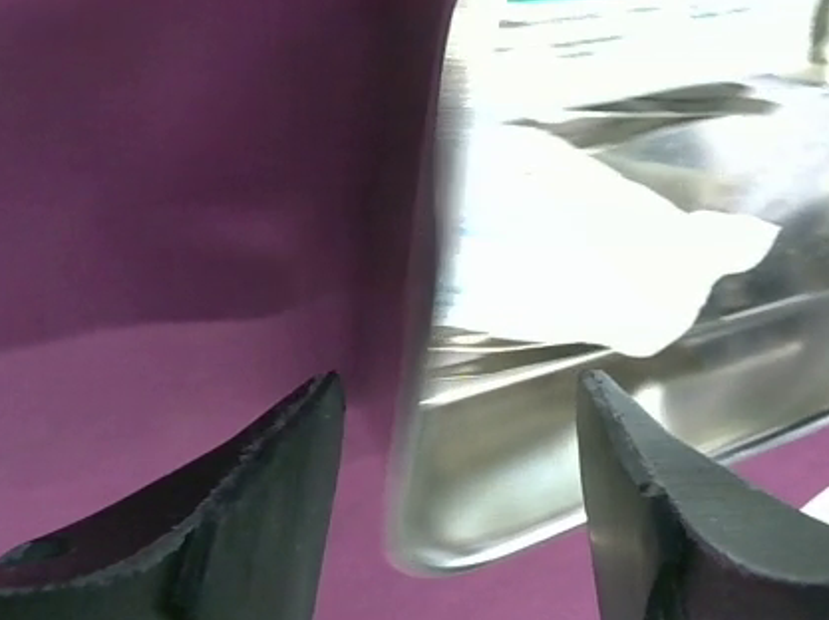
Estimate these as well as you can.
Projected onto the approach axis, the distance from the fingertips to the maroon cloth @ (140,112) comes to 2.0 centimetres.
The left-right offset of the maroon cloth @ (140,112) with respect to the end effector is 5.1 centimetres to the left.
